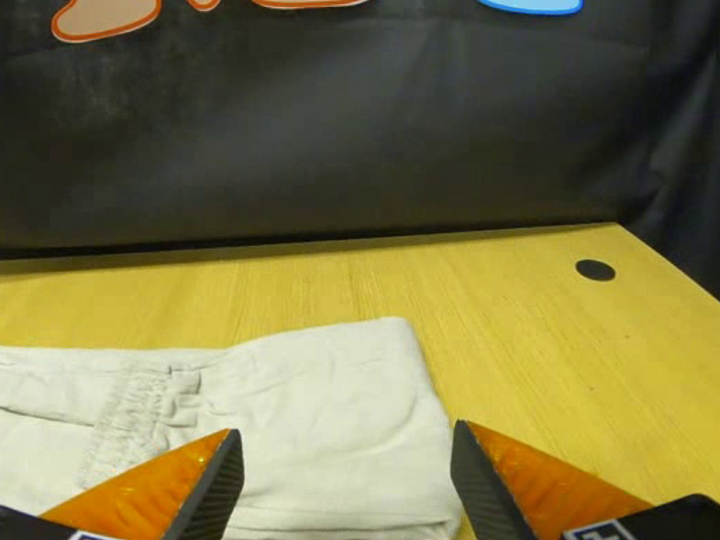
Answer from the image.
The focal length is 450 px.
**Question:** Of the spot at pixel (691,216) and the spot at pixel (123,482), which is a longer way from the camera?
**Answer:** The spot at pixel (691,216)

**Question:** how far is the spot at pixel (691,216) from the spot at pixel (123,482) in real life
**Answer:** Approximately 89.4 centimetres

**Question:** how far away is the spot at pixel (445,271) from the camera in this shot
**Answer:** Approximately 54.1 centimetres

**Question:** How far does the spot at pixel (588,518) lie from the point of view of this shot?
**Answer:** Approximately 8.2 centimetres

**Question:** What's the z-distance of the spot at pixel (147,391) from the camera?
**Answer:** Approximately 30.0 centimetres

